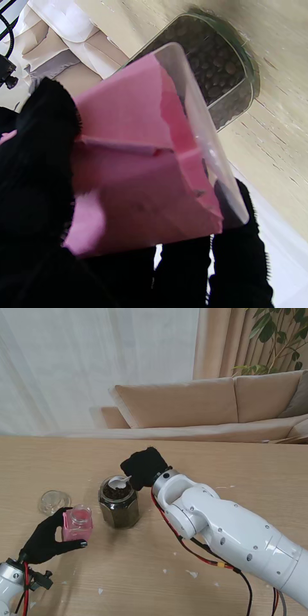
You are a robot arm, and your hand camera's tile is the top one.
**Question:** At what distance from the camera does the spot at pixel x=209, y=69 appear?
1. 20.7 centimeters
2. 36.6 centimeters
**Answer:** 1

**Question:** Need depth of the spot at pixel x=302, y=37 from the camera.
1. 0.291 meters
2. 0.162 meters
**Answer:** 2

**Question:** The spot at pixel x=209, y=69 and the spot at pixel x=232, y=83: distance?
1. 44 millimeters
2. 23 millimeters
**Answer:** 2

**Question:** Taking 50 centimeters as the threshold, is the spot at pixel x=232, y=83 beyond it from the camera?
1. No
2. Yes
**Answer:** 1

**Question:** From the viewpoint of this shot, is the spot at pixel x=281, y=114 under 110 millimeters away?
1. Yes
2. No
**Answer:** 2

